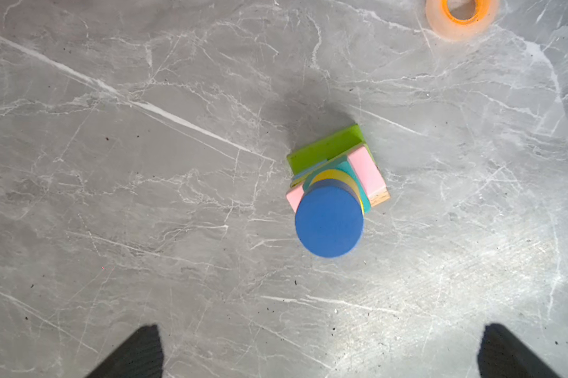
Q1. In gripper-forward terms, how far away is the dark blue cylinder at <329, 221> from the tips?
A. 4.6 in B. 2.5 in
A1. B.

